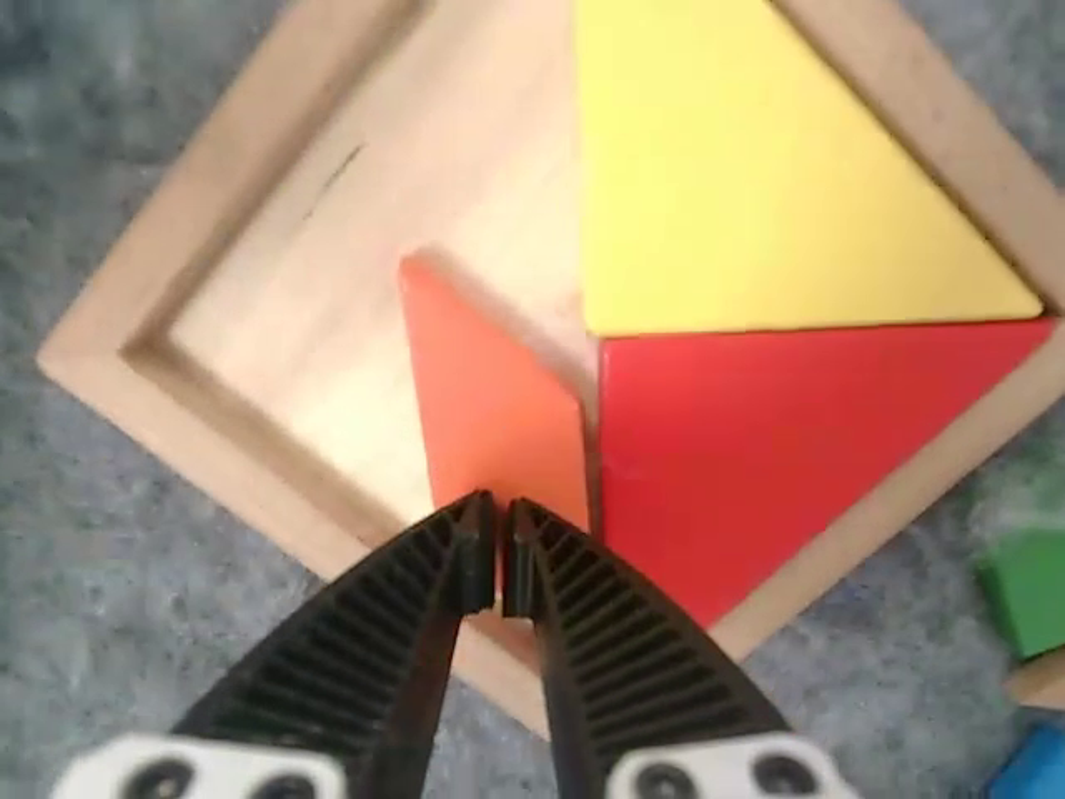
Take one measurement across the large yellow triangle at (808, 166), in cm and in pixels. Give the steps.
True size ≈ 4.0 cm
Edge pixels: (805, 42), (812, 326)
Apparent size = √((812 − 805)² + (326 − 42)²) = 284 px
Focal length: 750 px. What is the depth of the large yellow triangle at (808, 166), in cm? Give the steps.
Distance = focal length × true size / apparent size = 750 × 4.0 / 284 = 10.6 cm
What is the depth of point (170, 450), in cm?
12.4
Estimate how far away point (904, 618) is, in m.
0.142
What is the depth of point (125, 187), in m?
0.118
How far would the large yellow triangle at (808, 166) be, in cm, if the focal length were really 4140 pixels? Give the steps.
Distance = focal length × true size / apparent size = 4140 × 4.0 / 284 = 58.3 cm
